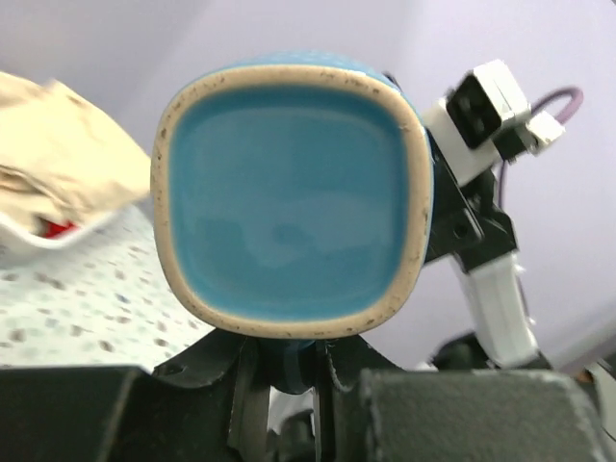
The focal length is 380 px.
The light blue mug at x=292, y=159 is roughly 5.6 cm across.
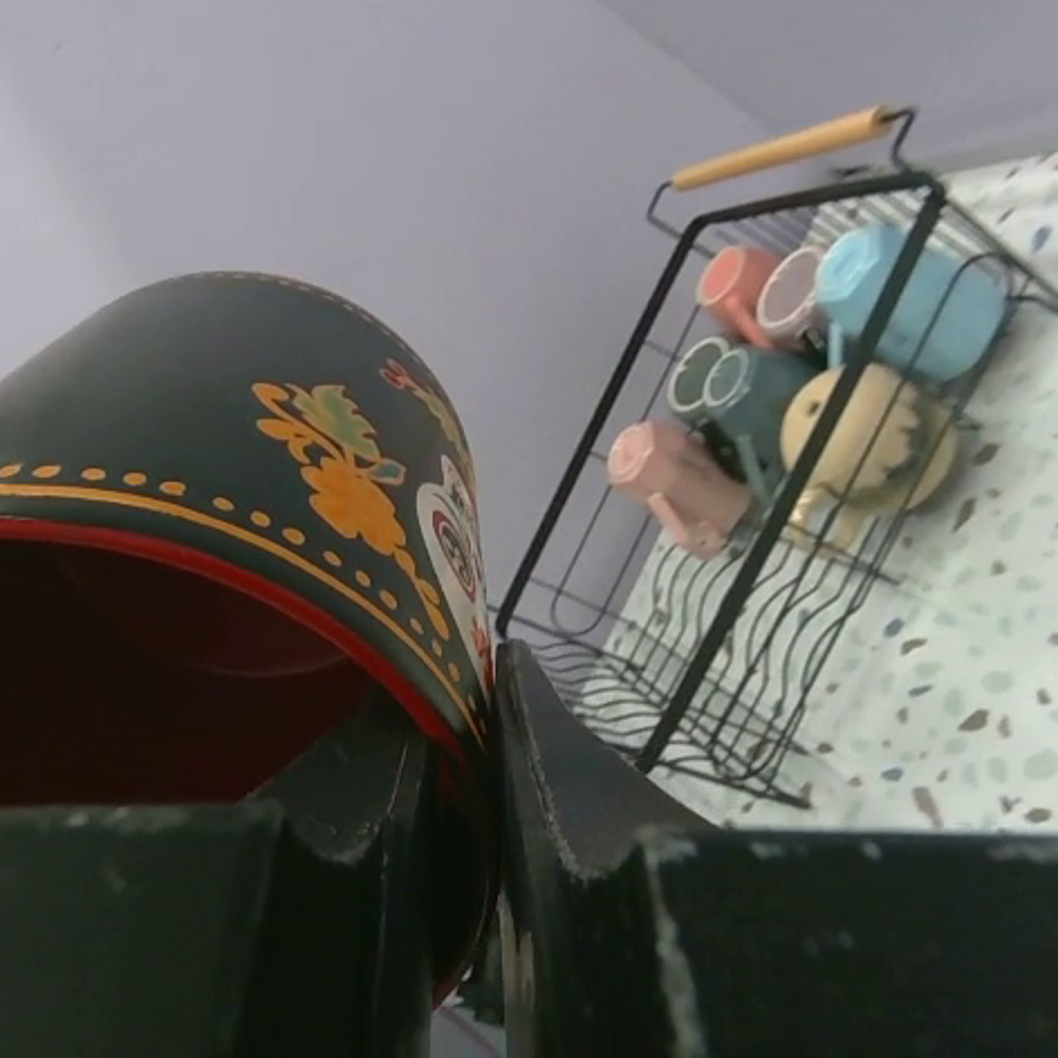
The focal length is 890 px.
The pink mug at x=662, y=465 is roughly 7.0 cm across.
